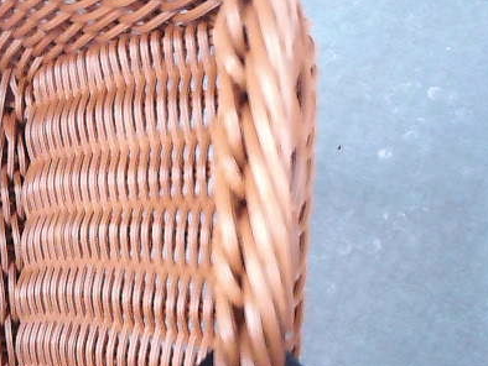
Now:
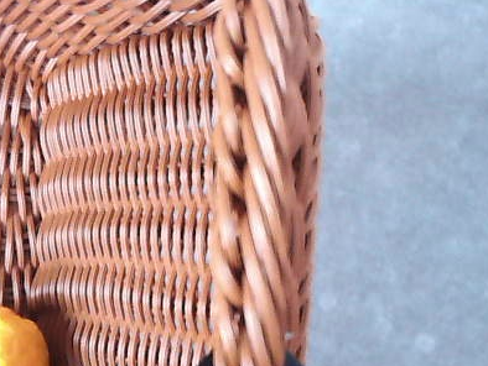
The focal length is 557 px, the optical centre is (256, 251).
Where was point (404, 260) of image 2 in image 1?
hidden
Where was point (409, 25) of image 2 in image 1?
hidden
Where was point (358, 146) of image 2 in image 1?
hidden
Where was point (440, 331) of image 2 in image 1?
hidden
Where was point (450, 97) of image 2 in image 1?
hidden
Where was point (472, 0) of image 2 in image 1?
hidden
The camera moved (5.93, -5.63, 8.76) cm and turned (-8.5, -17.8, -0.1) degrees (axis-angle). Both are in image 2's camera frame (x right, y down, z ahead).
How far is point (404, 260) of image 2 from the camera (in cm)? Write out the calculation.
Same point in image 1: hidden, so can't triangulate
Estimated depth ~ 33.9 cm
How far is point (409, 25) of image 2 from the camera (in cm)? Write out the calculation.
Same point in image 1: hidden, so can't triangulate
Estimated depth ~ 38.3 cm
